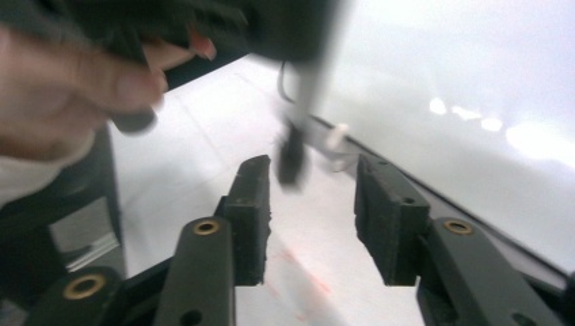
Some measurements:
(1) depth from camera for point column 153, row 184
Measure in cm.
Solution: 29.9 cm
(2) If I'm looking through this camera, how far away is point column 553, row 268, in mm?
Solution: 125 mm
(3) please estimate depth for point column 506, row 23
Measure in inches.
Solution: 6.2 in
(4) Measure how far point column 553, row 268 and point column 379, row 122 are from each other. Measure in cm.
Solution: 11.9 cm
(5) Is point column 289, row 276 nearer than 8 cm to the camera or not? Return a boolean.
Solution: false
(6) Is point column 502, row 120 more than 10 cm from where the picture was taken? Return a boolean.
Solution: true
